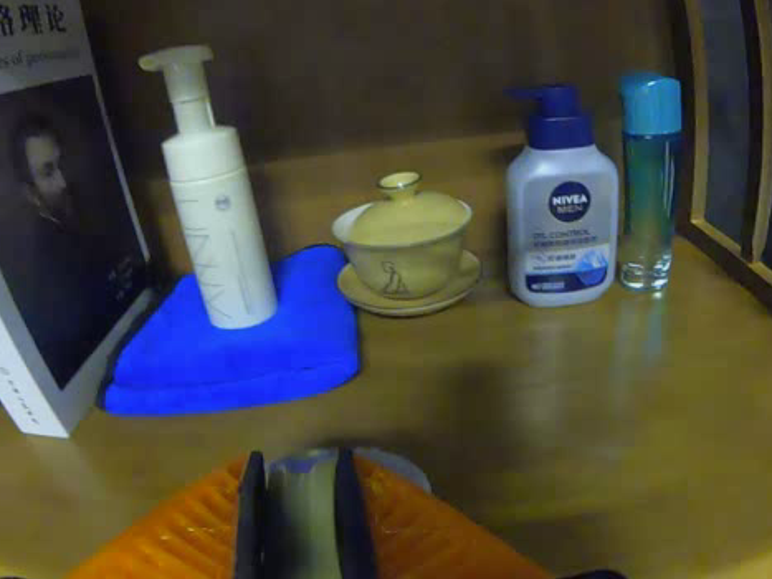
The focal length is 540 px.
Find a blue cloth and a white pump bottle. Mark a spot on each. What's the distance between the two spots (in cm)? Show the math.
Blue cloth: pixel (192, 368), depth ≈ 25.8 cm
White pump bottle: pixel (205, 166), depth ≈ 27.0 cm
Difference across the image ≈ 11.6 cm
Depth difference = 27.0 - 25.8 = 1.2 cm
Distance = √(difference across the image² + depth difference²) = √(11.6² + 1.2²) = 11.7 cm
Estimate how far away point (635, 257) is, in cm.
27.1
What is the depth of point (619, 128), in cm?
31.4
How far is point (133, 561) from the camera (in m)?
0.081
